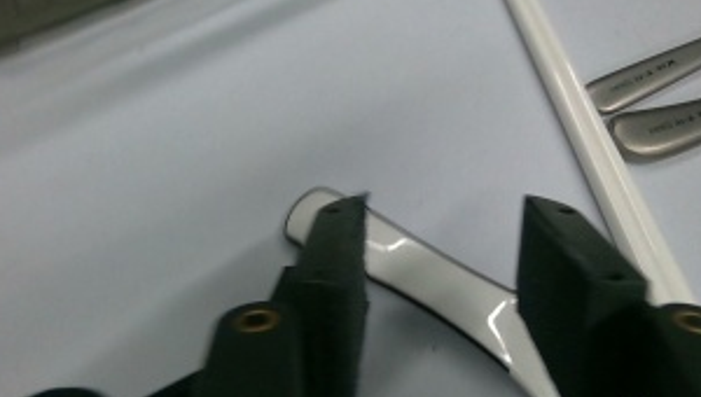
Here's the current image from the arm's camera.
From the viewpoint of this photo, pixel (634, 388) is 6.8 cm away.
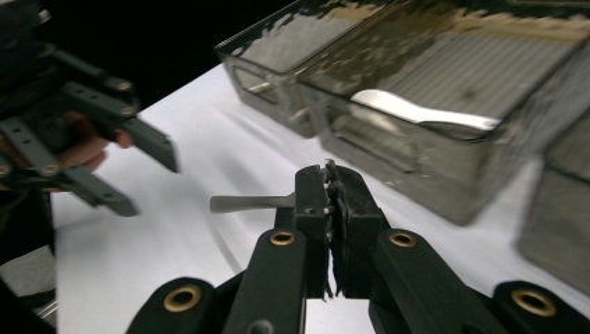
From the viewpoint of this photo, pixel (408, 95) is 30.8 cm away.
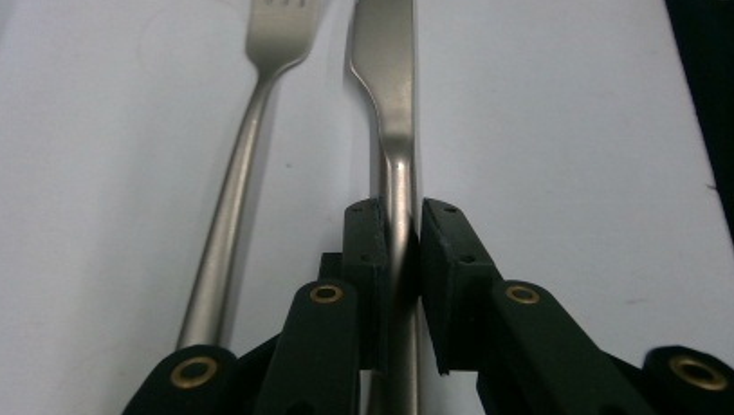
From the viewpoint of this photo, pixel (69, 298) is 11.3 cm away.
